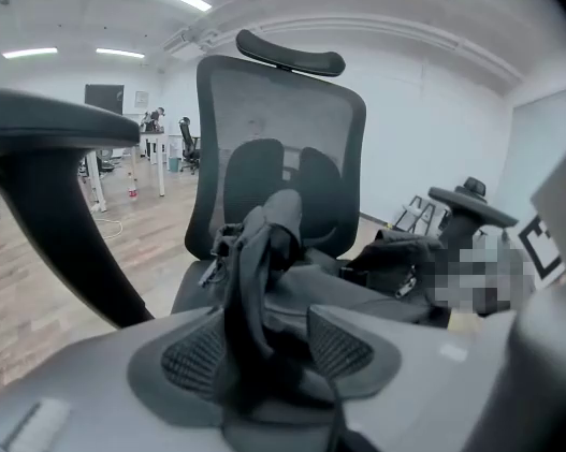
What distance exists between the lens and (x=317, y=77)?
42.3cm

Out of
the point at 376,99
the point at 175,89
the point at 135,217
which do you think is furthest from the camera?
the point at 175,89

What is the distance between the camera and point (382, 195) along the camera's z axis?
224.7 centimetres

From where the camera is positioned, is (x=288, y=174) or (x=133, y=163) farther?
(x=133, y=163)

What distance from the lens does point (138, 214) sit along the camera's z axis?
3.903 feet

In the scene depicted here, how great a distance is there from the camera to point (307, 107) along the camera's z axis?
41.0 centimetres

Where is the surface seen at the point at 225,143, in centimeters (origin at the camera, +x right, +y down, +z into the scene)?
(-13.0, -19.2, 33.4)

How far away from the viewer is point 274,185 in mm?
385

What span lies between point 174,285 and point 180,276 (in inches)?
2.76

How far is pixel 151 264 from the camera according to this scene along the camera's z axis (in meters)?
0.78

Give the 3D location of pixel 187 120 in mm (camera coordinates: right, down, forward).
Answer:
(-1724, -1982, 2376)

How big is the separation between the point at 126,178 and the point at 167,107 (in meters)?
3.37

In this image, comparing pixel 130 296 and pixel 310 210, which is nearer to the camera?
pixel 130 296

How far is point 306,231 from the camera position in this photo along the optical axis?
439mm

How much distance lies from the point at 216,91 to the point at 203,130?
0.406 ft

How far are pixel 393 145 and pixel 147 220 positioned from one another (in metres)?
3.10

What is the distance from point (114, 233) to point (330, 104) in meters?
1.59

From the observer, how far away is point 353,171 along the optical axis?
455mm

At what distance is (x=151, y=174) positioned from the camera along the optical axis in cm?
239.1

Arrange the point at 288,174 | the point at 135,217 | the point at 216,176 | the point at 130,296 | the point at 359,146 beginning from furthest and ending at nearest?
the point at 135,217, the point at 359,146, the point at 288,174, the point at 216,176, the point at 130,296

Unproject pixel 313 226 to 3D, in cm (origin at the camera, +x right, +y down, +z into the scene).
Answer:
(8.2, 0.0, 44.1)

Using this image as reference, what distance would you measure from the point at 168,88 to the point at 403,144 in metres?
6.18
